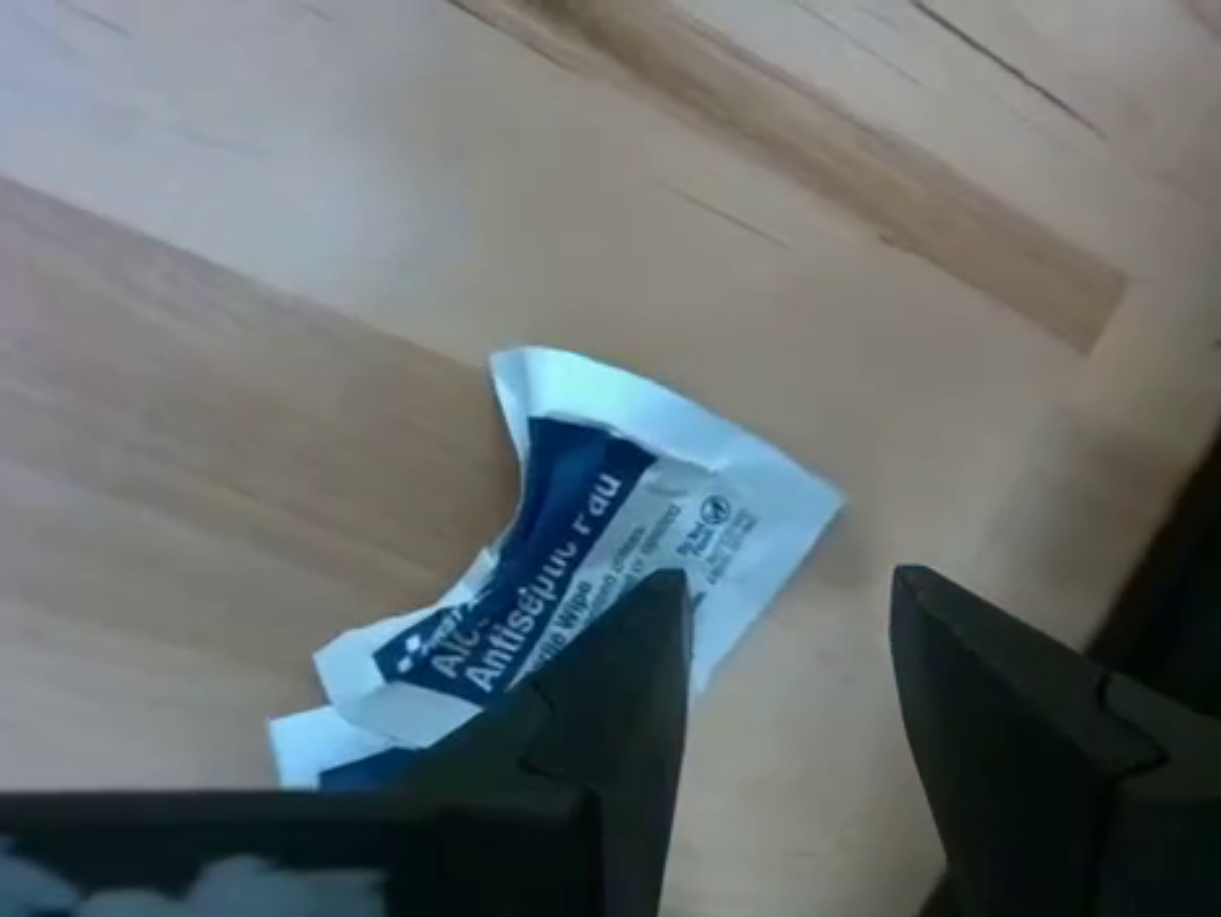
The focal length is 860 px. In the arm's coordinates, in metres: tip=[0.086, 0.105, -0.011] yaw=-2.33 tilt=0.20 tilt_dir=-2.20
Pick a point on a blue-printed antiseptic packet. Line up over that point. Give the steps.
Blue-printed antiseptic packet: pixel (658, 488)
Where the gripper would land: (803, 594)
Gap right in the image ≈ -0.019 m
Gap up in the image ≈ 0.016 m
Image right, in the arm's axes = (cos(yaw), sin(yaw)) = (cos(-2.33), sin(-2.33)) = (-0.688, -0.725)
Image up, in the arm's axes = (-sin(yaw), cos(yaw)) = (0.725, -0.688)
Move = gap right × image right + gap up × image up = -0.019 × (-0.688, -0.725) + 0.016 × (0.725, -0.688) = (0.025, 0.003) m
New position = tip + move = (0.086, 0.105) + (0.025, 0.003) = (0.111, 0.108) m
Length of the move = √(0.025² + 0.003²) = 0.025 m
Lined up already (within 0.02 m)? 0.025 ≥ 0.02, so no
